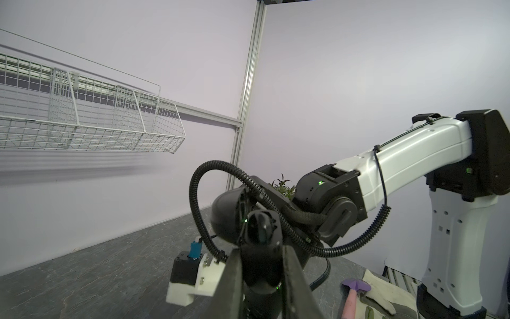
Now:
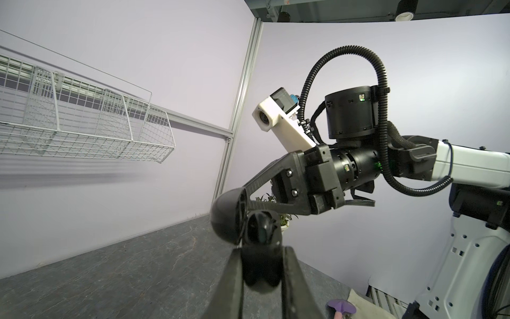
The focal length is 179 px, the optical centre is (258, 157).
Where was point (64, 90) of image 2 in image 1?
[81, 89]
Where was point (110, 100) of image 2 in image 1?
[123, 96]
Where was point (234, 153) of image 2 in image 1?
[244, 142]
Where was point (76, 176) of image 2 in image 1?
[98, 170]
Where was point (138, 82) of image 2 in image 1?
[146, 76]
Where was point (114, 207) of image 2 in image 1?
[134, 197]
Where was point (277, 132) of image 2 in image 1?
moved
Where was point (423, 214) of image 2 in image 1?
hidden
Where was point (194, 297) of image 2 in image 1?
hidden
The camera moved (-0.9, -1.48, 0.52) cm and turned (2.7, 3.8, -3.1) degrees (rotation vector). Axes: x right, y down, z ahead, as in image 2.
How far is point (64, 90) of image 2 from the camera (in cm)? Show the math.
In image 1: (81, 89)
Lens distortion: small
With the camera's turn undone = (81, 89) rotated by (-2.7, -3.8, 3.1) degrees = (64, 84)
Disparity in y = 84 - 90 = -6 px, too small to triangulate
Estimated depth ~ 36.3 cm
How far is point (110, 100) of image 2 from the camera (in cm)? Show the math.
In image 1: (123, 96)
Lens distortion: small
With the camera's turn undone = (123, 96) rotated by (-2.7, -3.8, 3.1) degrees = (109, 95)
Disparity in y = 95 - 100 = -5 px, too small to triangulate
Estimated depth ~ 43.5 cm
